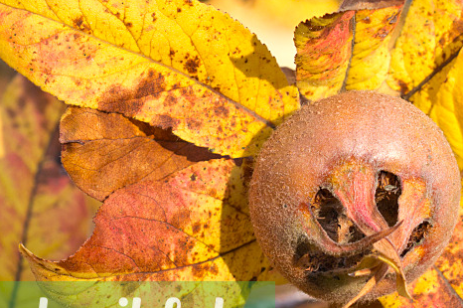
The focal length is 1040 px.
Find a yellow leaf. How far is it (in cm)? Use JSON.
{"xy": [130, 53], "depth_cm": 20.2}
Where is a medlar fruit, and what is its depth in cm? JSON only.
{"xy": [355, 197], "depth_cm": 18.6}
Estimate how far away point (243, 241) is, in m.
0.211
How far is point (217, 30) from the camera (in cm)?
20.4
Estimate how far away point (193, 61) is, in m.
0.205
